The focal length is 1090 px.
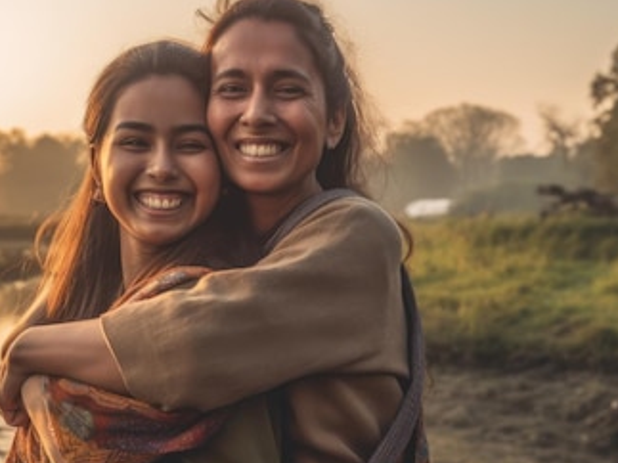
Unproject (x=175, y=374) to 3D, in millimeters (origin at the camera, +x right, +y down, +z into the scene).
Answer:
(-218, 232, 1767)

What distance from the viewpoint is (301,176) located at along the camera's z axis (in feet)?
6.99

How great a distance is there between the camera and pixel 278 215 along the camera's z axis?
7.15 feet

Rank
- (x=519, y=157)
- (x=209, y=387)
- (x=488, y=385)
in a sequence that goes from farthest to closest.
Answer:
(x=519, y=157) → (x=488, y=385) → (x=209, y=387)

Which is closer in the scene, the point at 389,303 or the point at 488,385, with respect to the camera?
the point at 389,303

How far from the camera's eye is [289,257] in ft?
6.19

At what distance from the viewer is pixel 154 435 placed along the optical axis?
1817 millimetres

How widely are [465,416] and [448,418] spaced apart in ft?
0.50

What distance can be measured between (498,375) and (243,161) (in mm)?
9382

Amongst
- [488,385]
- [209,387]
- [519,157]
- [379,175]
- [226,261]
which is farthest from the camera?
[519,157]

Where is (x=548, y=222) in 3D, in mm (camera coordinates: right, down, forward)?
(3984, -145, 18558)

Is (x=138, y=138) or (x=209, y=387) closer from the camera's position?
(x=209, y=387)

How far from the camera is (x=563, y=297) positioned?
13394 millimetres

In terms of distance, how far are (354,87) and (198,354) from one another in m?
0.91

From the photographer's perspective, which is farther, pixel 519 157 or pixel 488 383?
pixel 519 157

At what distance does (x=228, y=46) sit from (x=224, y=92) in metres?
0.09

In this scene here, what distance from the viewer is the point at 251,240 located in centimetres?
220

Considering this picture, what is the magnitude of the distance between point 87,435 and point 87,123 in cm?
75

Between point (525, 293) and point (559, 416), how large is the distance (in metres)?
4.05

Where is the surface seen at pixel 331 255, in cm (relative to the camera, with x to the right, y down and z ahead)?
(4, 4, 187)

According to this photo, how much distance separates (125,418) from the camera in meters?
1.83

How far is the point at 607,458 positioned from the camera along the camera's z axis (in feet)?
29.0

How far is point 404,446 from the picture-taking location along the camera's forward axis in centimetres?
204
